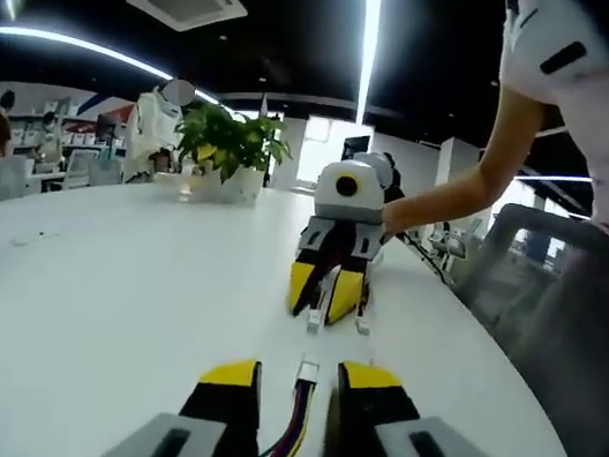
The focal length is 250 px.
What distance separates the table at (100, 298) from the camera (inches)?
5.3in.
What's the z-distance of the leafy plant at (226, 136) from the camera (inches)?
25.3in.
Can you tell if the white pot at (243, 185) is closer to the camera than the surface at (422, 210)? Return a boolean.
False
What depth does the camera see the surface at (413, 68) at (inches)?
102.4in.
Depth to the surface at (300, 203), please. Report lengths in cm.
106.0cm.
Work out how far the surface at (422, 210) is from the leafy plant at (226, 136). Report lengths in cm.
55.6cm.
